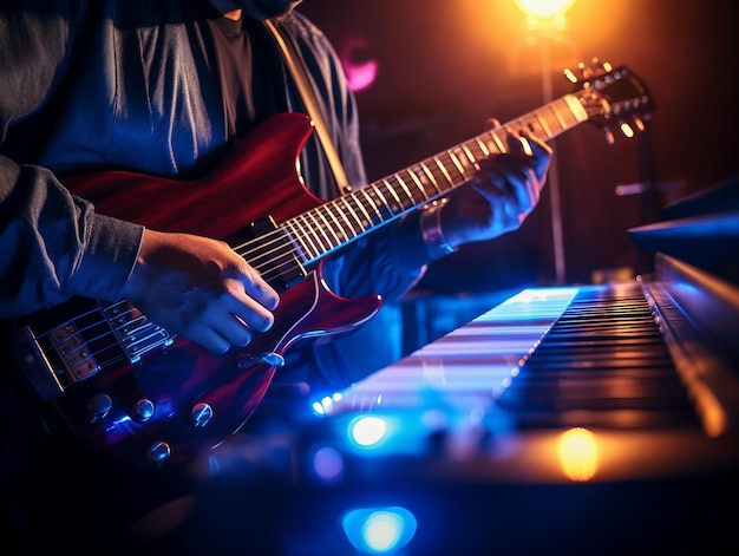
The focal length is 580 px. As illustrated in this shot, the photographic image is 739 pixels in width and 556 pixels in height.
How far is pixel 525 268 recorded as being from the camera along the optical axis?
406cm

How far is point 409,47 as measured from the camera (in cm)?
461

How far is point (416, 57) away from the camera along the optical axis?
15.3ft

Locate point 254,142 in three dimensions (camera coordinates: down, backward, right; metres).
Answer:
(-0.28, -1.22, -0.24)

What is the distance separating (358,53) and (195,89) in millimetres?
3573

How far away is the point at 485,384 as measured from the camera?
1.37 ft

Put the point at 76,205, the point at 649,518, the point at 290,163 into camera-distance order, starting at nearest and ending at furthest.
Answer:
the point at 649,518, the point at 76,205, the point at 290,163

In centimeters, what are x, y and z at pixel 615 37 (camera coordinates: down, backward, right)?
(-188, -456, 192)

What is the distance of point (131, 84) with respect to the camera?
1.10 metres

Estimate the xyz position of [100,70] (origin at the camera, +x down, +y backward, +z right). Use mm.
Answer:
(-372, -1046, -480)

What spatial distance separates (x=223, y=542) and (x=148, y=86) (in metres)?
1.08

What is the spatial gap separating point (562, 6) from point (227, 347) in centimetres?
329

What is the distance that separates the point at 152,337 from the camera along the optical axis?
0.92 metres

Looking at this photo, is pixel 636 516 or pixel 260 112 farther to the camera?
pixel 260 112

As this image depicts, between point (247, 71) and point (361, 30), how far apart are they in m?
3.36

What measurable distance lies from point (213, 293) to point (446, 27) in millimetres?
4258

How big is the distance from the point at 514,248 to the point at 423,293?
1444 mm

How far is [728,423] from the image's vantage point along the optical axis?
0.88 ft

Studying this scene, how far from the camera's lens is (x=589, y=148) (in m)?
4.75

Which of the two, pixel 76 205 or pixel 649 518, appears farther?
pixel 76 205

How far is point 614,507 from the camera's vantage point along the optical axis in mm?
208

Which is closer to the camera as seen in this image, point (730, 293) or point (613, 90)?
point (730, 293)

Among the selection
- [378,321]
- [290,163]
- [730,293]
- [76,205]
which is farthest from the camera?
[378,321]
